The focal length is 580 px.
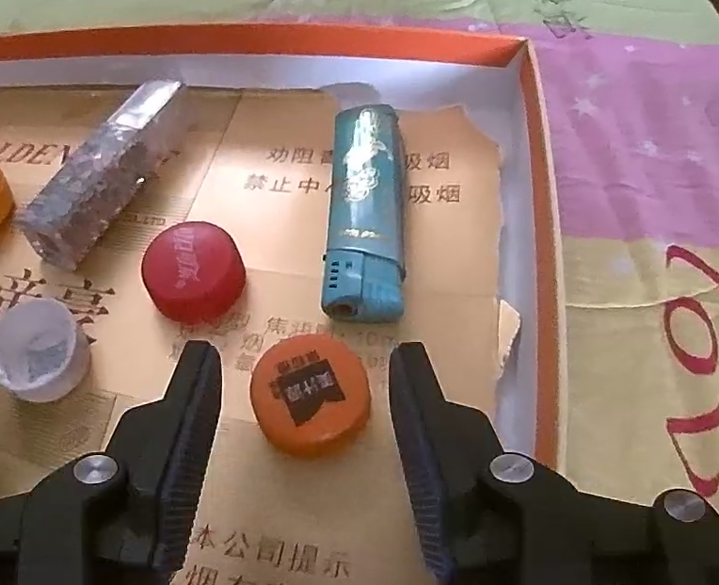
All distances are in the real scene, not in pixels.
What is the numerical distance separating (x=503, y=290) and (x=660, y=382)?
0.182 feet

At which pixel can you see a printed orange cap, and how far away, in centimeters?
[311, 392], 13.9 centimeters

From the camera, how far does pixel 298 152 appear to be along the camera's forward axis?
201 millimetres

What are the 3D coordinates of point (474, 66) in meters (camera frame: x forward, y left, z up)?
(0.196, -0.043, 0.080)

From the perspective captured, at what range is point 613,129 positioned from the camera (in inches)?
8.22

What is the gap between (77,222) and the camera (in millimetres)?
168

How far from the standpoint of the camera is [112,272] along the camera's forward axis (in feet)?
0.570

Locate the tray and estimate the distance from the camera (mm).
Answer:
[542,221], 152 mm

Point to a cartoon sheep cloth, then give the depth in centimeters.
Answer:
(651, 90), 22.1 centimeters

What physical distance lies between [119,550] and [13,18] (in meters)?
0.345

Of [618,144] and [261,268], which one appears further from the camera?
[618,144]

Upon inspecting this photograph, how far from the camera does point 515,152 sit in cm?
18.5

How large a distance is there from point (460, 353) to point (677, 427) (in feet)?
0.223

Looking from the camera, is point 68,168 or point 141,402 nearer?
point 141,402

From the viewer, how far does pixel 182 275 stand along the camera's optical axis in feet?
0.516

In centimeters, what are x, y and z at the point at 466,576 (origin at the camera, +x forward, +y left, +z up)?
(7.2, -1.5, -3.9)

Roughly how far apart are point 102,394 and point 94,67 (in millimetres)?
148

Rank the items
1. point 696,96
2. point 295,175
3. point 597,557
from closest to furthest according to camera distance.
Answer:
point 597,557 → point 295,175 → point 696,96

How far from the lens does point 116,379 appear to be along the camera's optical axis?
15.5 centimetres

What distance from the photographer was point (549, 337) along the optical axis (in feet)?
0.435
